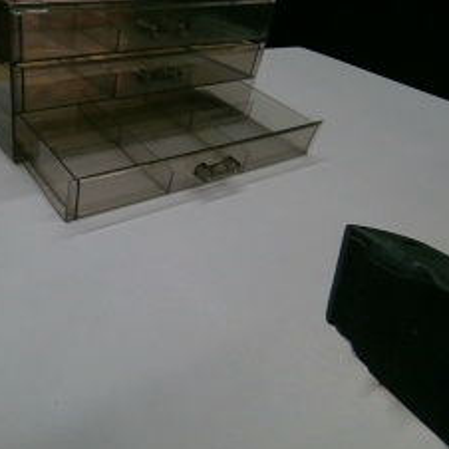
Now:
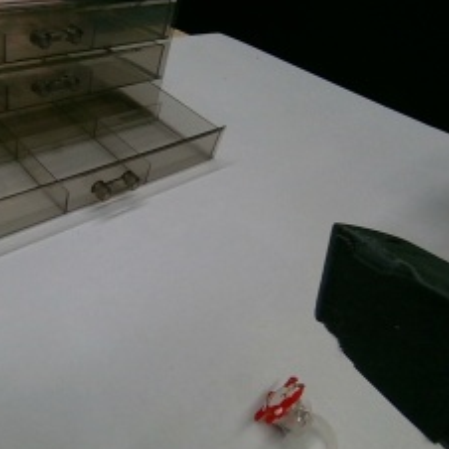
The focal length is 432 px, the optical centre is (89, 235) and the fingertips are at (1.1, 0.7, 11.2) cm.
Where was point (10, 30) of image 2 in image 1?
[125, 21]
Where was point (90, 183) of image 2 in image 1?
[193, 165]
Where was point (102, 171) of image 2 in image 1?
[205, 154]
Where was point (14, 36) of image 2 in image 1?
[129, 27]
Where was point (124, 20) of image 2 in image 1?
[222, 19]
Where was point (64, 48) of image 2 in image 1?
[171, 41]
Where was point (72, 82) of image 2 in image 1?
[174, 74]
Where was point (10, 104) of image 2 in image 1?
[118, 92]
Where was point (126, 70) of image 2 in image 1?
[215, 70]
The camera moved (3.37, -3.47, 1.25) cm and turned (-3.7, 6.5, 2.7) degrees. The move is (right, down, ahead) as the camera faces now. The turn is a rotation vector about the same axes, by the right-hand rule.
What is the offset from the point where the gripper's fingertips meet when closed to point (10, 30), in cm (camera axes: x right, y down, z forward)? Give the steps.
Same point in image 1: (125, 21)
Lens distortion: small
Without the rotation = (125, 21) rotated by (3.7, -6.5, -2.7) degrees = (65, -15)
Disparity in x = 65 − 10 = 55 px
Pixels from centre = 65 − 89 = -24 px
Depth = (focal length × move right − pixels from centre × move ahead) / disparity = (432 × 3.37 − (-24) × 1.25) / 55 = (1455.84 − (-30)) / 55 = 1485.84 / 55 = 27.0 cm
Right of the camera = (x − centre x) × depth / focal length = (10 − 89) × 27.0 / 432 = -4.9 cm
Down from the camera = (y − centre y) × depth / focal length = (30 − 235) × 27.0 / 432 = -12.8 cm
Offset = (right, down, depth) − fingertips = (-4.9, -12.8, 27.0) − (1.1, 0.7, 11.2) = (-6.0, -13.5, 15.8) cm
Is that point where the fingertips would close? no
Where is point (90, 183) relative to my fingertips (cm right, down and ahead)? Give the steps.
Same point in image 1: (193, 165)
Lens distortion: small
Without the rotation = (193, 165) rotated by (3.7, -6.5, -2.7) degrees = (139, 134)
Disparity in x = 139 − 90 = 49 px
Pixels from centre = 139 − 89 = 50 px
Depth = (focal length × move right − pixels from centre × move ahead) / disparity = (432 × 3.37 − 50 × 1.25) / 49 = (1455.84 − 62.5) / 49 = 1393.34 / 49 = 28.4 cm
Right of the camera = (x − centre x) × depth / focal length = (90 − 89) × 28.4 / 432 = 0.1 cm
Down from the camera = (y − centre y) × depth / focal length = (183 − 235) × 28.4 / 432 = -3.4 cm
Offset = (right, down, depth) − fingertips = (0.1, -3.4, 28.4) − (1.1, 0.7, 11.2) = (-1.0, -4.1, 17.2) cm
Is that point where the fingertips would close? no
